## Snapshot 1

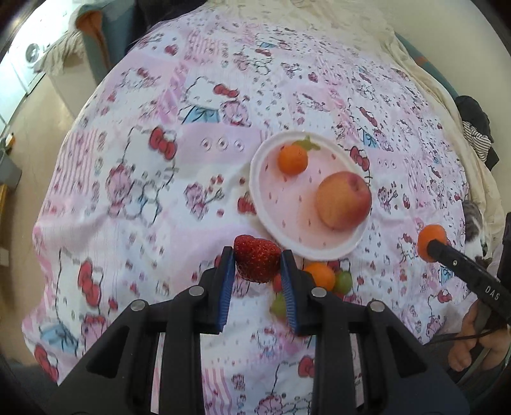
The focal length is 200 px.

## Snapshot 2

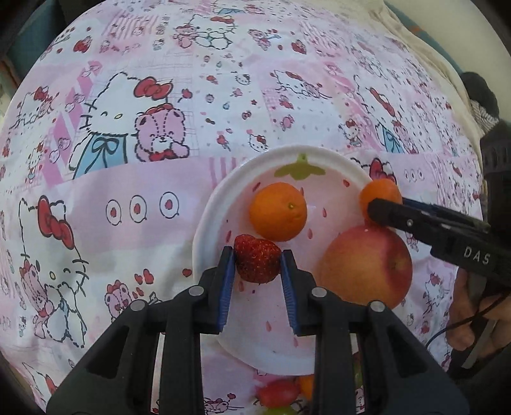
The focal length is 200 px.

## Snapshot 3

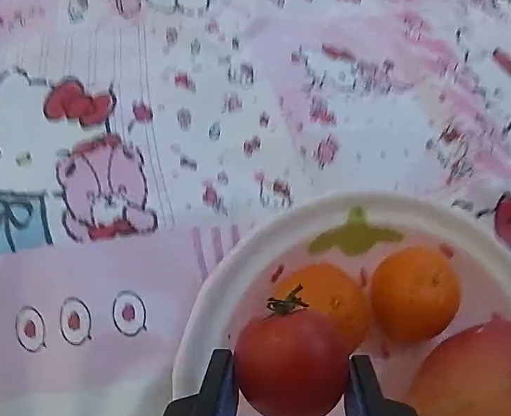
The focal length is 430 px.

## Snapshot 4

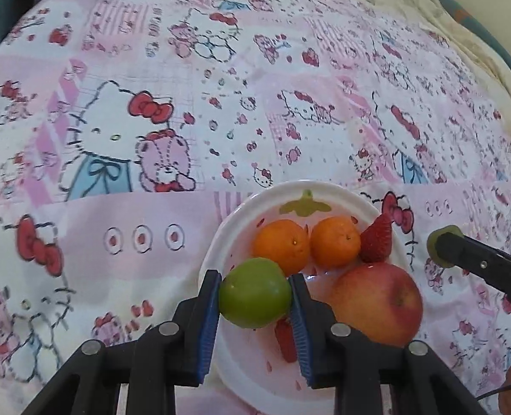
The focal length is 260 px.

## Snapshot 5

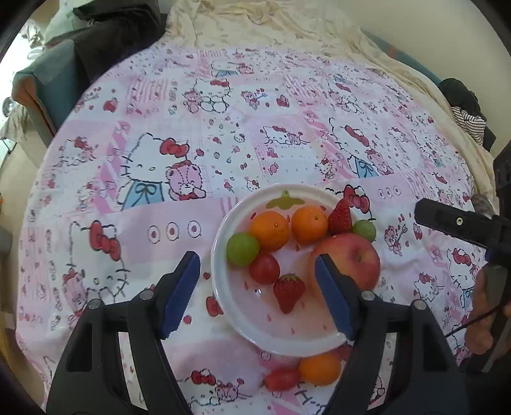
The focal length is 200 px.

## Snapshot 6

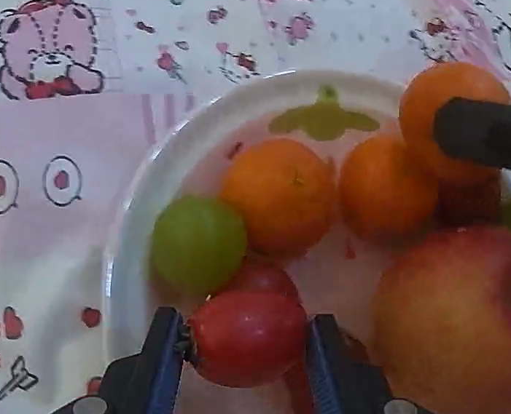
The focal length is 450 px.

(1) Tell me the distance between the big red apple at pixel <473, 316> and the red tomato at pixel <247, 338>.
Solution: 0.071 m
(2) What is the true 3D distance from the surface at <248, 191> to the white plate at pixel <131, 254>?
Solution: 0.046 m
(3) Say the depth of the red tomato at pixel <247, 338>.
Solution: 0.109 m
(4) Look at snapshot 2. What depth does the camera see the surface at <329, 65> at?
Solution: 0.231 m
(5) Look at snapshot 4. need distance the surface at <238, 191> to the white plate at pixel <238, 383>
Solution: 0.145 m
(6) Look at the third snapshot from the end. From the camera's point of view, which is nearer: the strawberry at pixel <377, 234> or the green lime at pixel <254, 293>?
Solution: the green lime
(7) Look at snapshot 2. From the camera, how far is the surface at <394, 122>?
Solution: 0.230 m
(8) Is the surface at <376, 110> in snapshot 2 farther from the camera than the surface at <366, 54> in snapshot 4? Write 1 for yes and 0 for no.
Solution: 0
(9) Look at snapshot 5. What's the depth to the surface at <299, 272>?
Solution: 0.216 m
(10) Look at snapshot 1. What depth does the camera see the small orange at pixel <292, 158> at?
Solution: 0.263 m
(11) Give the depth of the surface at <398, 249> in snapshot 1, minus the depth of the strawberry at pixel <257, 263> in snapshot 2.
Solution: 0.159 m
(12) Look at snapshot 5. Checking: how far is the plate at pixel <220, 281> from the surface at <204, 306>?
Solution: 0.036 m
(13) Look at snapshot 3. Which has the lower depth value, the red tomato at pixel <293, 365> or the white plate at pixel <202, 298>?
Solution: the red tomato
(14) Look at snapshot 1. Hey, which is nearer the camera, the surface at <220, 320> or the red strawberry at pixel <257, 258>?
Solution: the surface at <220, 320>
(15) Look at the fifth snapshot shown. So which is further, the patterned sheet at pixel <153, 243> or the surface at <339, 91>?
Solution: the surface at <339, 91>
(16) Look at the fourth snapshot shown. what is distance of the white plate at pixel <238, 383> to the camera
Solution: 0.147 m
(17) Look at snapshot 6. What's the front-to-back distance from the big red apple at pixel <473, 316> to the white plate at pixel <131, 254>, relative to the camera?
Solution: 0.022 m
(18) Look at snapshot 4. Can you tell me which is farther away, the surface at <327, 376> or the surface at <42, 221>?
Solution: the surface at <42, 221>
